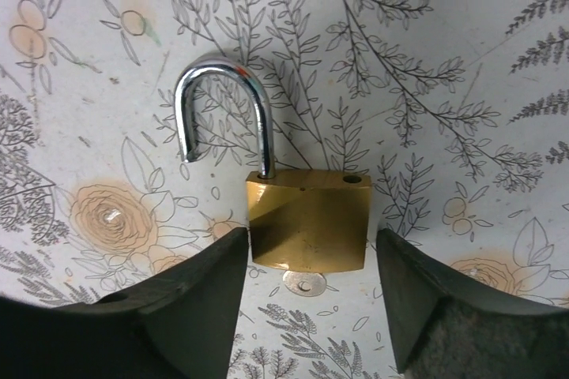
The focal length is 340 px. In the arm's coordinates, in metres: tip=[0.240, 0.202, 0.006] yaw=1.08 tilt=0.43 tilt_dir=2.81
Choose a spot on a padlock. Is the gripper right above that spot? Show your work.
Padlock: at (309, 204)
Going straight down, the gripper lands at: (311, 235)
Gap right in the picture ≈ 0.001 m
Gap up in the picture ≈ 0.022 m
Picture right, in the arm's axes = (cos(yaw), sin(yaw)) = (cos(1.08), sin(1.08)) = (0.471, 0.882)
Picture up, in the arm's axes = (-sin(yaw), cos(yaw)) = (-0.882, 0.471)
Move = gap right · picture right + gap up · picture up = 0.001 · (0.471, 0.882) + 0.022 · (-0.882, 0.471) = (-0.019, 0.011) m
Target = tip + move = (0.240, 0.202) + (-0.019, 0.011) = (0.221, 0.213) m
Length of the move = √((-0.019)² + 0.011²) = 0.022 m
Lined up (within 0.02 m)? 0.022 ≥ 0.02, so no
